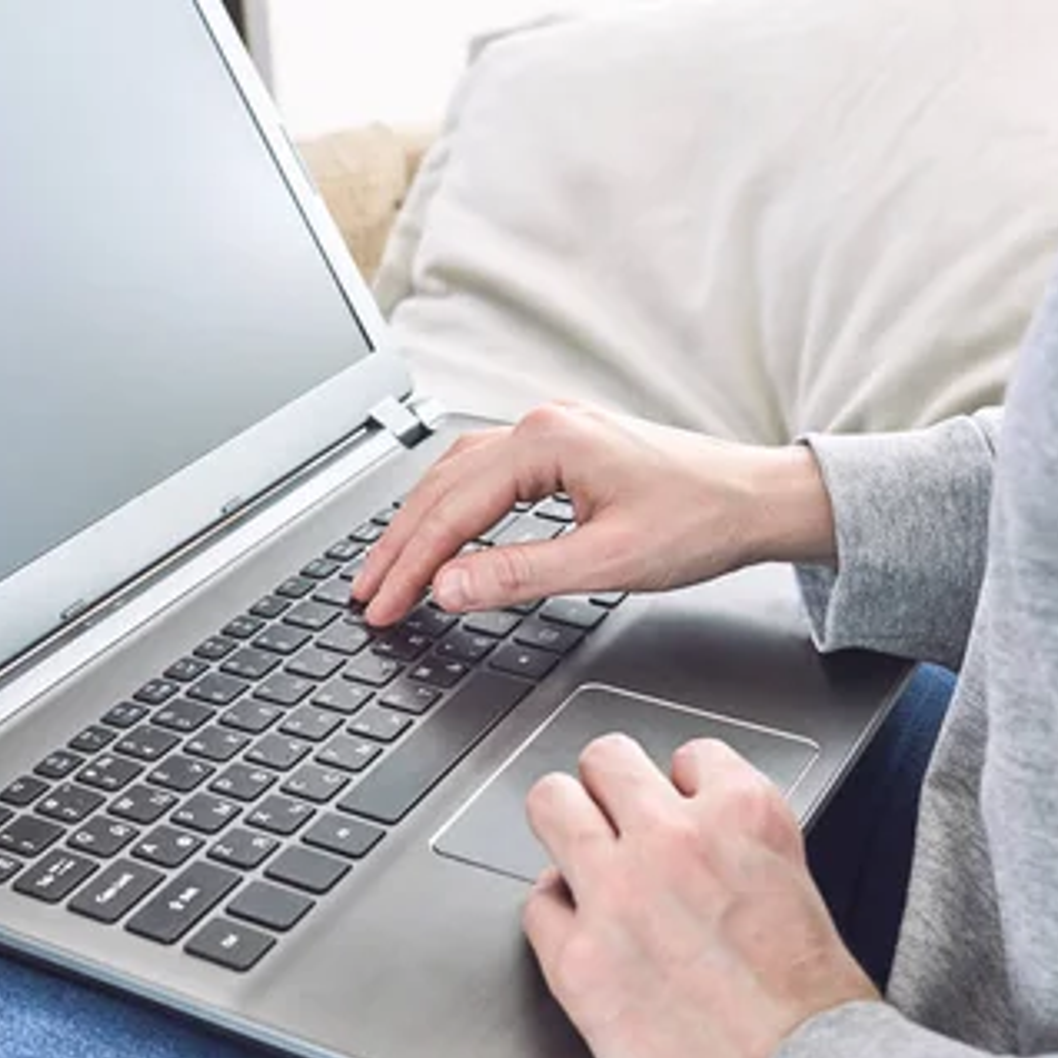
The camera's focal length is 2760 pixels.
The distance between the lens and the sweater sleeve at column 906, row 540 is 1.061 metres.
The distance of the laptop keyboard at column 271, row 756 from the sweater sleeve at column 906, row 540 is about 0.259 metres.
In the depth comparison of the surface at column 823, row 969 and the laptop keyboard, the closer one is the surface at column 823, row 969.
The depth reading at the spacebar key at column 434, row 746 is 1.033 metres.
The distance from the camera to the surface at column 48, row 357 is 1.147 metres.
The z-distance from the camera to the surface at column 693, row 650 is 1.099 metres.
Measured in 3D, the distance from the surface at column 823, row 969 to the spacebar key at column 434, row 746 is 0.211 metres.
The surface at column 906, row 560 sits 1.059 metres from the camera.
